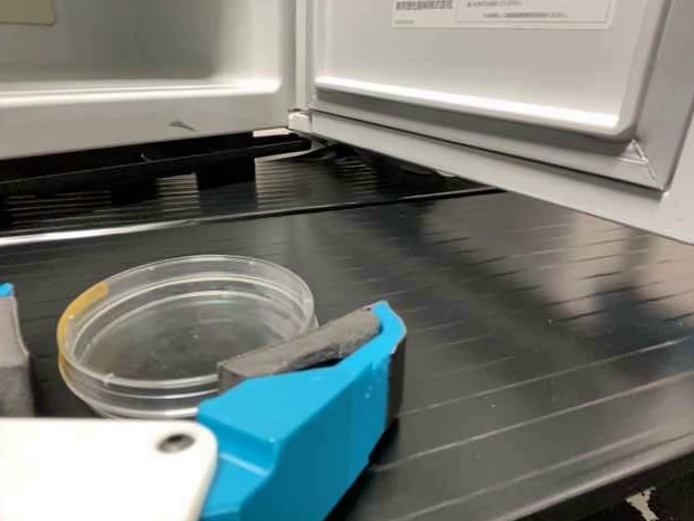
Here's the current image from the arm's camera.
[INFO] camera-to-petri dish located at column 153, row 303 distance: 22.2 centimeters.
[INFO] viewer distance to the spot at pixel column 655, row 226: 23.4 centimeters.
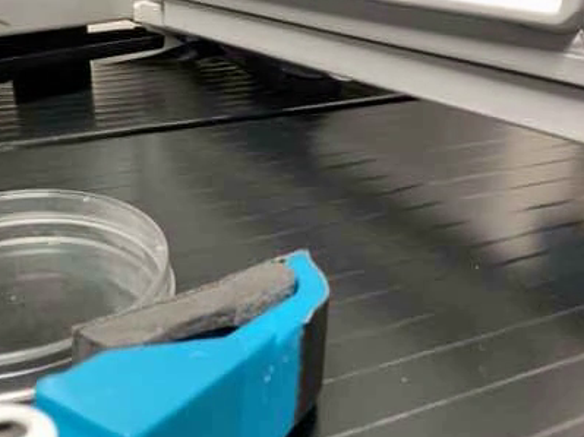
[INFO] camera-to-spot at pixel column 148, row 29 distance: 47.3 centimeters.
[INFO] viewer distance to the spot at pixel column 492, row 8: 25.6 centimeters.
